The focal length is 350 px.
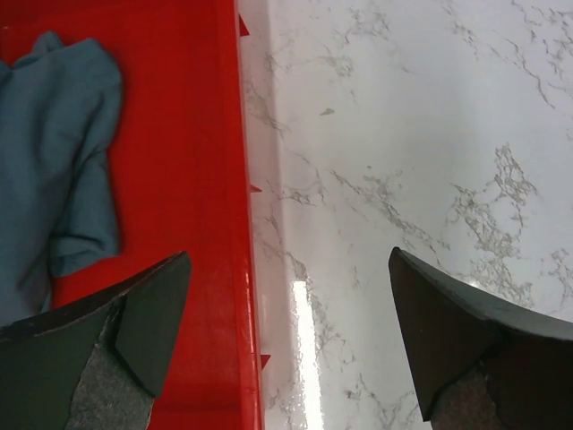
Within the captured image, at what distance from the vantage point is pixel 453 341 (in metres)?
0.091

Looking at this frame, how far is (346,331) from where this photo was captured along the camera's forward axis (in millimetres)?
305

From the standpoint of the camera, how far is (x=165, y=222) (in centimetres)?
33.1

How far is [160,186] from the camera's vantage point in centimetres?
33.4

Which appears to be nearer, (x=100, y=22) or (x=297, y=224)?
(x=297, y=224)

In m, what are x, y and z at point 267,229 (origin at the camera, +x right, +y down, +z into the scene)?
(-0.022, 0.012, 0.320)

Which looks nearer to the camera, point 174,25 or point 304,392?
point 304,392

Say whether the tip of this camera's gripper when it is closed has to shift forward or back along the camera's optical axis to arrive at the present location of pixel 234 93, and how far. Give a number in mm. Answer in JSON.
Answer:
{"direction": "forward", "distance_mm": 103}

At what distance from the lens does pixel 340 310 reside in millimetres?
307

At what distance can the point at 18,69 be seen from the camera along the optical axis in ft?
1.067

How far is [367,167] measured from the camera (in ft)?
1.010

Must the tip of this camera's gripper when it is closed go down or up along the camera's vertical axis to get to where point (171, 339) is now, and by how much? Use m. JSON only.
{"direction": "down", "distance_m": 0.027}

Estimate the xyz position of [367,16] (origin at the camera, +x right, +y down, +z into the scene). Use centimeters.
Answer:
(6.8, -18.0, 31.3)

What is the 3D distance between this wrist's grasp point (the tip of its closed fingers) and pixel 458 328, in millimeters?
76

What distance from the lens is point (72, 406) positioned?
0.234 ft

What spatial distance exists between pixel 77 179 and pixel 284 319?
234 mm

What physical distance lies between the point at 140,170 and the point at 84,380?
0.293 m

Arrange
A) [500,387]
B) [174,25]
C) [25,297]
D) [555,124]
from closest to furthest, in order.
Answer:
[500,387] → [555,124] → [25,297] → [174,25]

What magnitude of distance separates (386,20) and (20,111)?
0.331 meters

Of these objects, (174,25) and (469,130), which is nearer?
(469,130)

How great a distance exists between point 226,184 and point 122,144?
0.114m

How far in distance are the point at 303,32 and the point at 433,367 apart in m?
0.308

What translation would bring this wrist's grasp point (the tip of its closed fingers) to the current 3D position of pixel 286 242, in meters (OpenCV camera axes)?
(-0.003, 0.005, 0.168)

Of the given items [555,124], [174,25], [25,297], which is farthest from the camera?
[174,25]

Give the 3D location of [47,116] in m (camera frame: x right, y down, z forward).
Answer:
(-0.218, -0.089, 0.310)

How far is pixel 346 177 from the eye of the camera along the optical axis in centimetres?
31.0

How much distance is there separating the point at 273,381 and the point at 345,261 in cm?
12.6
